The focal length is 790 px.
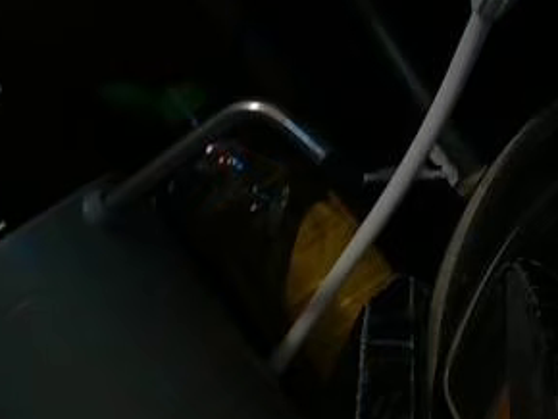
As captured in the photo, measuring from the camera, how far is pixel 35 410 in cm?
37.1

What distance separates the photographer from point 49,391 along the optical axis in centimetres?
36.9

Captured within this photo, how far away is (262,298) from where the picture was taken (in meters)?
0.475

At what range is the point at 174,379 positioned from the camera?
0.380 meters

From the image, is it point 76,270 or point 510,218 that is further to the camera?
point 76,270

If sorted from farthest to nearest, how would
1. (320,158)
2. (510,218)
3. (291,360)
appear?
1. (291,360)
2. (320,158)
3. (510,218)

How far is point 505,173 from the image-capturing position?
0.398 feet

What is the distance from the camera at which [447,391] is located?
0.091 metres

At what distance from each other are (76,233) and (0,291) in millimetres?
39

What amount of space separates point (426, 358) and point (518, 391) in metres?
0.011

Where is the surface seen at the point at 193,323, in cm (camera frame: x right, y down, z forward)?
(-4.0, 5.6, 39.5)

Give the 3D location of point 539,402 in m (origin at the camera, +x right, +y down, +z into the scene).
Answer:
(0.026, 0.019, 0.076)

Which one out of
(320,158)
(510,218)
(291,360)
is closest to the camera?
(510,218)

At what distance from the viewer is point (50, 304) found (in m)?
0.369

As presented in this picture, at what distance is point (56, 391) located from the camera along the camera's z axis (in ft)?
1.211

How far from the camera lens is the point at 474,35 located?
0.365 metres

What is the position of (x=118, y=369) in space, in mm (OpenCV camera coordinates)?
(-71, 73, 372)

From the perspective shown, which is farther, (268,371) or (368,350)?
(268,371)

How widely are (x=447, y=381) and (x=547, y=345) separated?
0.017 m

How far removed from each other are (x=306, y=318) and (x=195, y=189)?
0.098m

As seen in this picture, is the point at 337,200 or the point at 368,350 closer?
the point at 368,350
